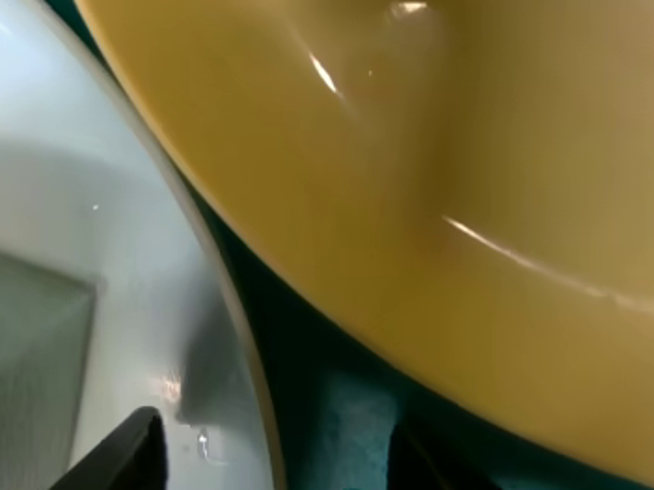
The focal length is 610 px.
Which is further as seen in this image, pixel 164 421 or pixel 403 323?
pixel 164 421

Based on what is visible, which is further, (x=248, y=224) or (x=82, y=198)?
(x=82, y=198)

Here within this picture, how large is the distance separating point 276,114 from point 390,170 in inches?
0.65

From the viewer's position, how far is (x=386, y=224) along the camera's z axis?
78 millimetres

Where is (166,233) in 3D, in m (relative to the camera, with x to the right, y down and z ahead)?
(-0.024, -0.002, 0.088)

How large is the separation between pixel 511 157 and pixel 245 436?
0.185 ft

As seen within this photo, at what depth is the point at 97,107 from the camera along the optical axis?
8.4 centimetres

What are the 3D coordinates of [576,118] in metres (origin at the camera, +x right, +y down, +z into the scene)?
(0.031, -0.016, 0.078)

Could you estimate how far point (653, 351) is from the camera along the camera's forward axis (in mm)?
80

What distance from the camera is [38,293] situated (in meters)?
0.090

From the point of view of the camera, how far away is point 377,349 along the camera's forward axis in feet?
0.229

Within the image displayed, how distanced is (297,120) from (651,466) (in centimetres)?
5.7

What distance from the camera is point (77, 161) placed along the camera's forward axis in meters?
0.088

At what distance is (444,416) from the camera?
0.315 ft

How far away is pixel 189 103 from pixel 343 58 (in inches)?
0.84

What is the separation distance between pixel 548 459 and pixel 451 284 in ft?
0.118

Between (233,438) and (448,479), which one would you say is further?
(233,438)

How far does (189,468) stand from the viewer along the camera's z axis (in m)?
0.099

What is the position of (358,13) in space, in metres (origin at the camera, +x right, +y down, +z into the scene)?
(0.004, -0.029, 0.074)

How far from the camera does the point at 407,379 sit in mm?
96
